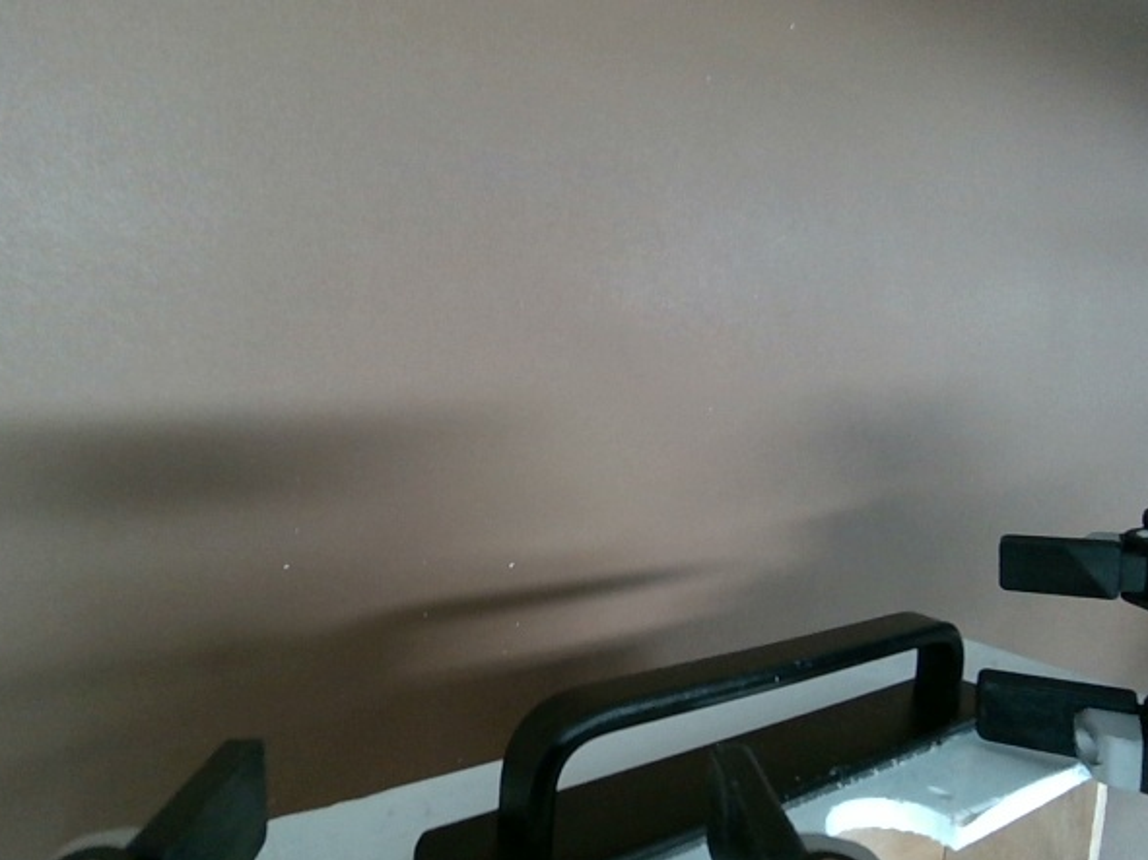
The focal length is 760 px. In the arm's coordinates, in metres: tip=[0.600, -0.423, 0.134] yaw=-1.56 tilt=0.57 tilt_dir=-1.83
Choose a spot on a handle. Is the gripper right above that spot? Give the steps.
Handle: at (583, 713)
Spot straight below the gripper: (307, 568)
Gap right in the picture: about 0.025 m
Gap up in the picture: about 0.004 m
Picture right, in the arm's axes = (cos(yaw), sin(yaw)) = (cos(-1.56), sin(-1.56)) = (0.011, -1.000)
Picture up, in the arm's axes = (-sin(yaw), cos(yaw)) = (1.000, 0.011)
Move = gap right * picture right + gap up * picture up = 0.025 * (0.011, -1.000) + 0.004 * (1.000, 0.011) = (0.004, -0.025) m
New position = tip + move = (0.600, -0.423) + (0.004, -0.025) = (0.604, -0.448) m
Length of the move = sqrt(0.004^2 + (-0.025)^2) = 0.025 m
Lined up (within 0.02 m)? 0.025 >= 0.02, so no
